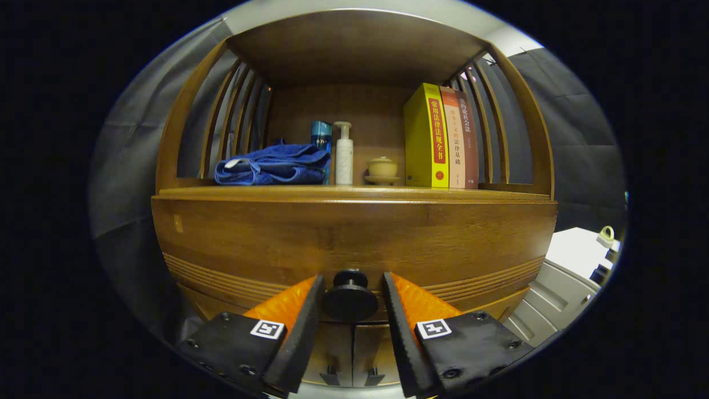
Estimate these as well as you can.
**Question:** Where in the image do you see a blue bottle, and how far from the camera (in centimetres)? If it isn't there, say "absent".
**Answer:** column 322, row 135, 43cm

**Question:** Let me know the depth of pixel column 262, row 115. (Unit: centimetres) A rough figure will do. Just the number.
**Answer:** 46

**Question:** What's the camera depth reading for the folded blue towel? (Unit: centimetres) A rough figure will do. Just the number. If it isn't there, say "absent".
**Answer:** 24

